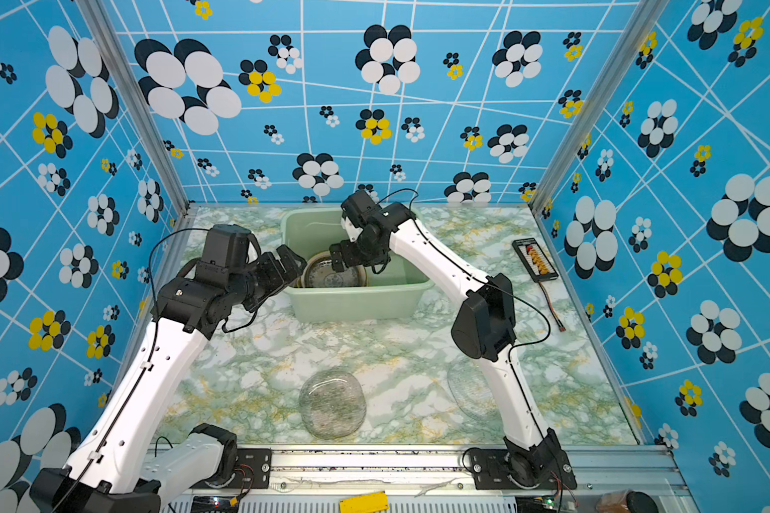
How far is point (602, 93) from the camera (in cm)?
92.4
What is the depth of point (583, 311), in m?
1.033
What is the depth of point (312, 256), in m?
1.025
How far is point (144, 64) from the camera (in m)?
0.905
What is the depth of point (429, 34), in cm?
86.6
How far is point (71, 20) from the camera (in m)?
0.752
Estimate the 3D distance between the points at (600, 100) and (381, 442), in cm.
98.3
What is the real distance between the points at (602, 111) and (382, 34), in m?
0.607
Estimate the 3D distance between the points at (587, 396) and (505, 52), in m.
0.826
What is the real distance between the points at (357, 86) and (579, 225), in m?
0.740
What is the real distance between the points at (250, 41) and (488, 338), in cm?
81.9
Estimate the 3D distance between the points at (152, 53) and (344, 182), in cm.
62.5
